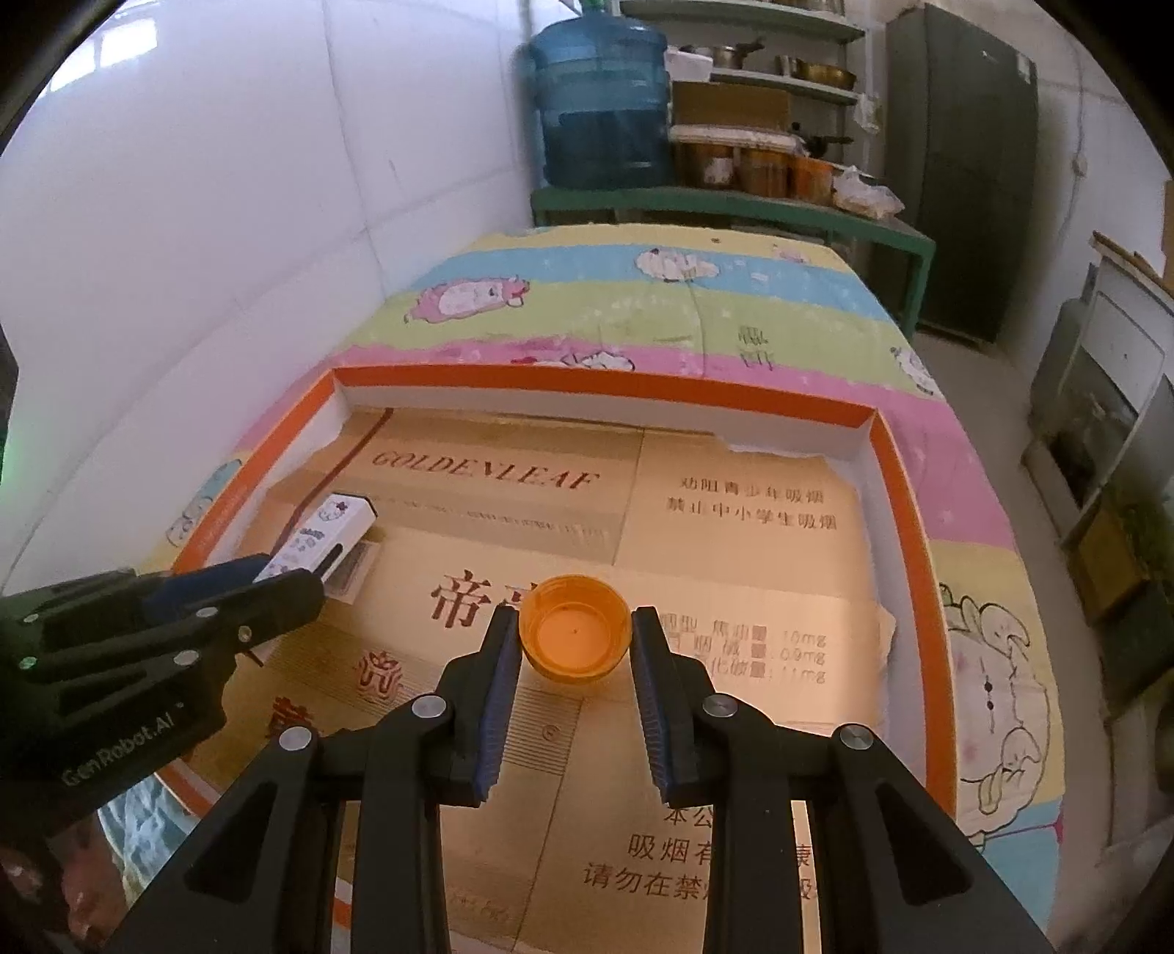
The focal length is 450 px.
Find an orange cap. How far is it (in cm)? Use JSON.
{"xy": [572, 621], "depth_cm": 12.2}
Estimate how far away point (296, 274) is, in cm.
29.3
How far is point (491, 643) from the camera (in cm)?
10.1
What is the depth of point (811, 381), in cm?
24.8
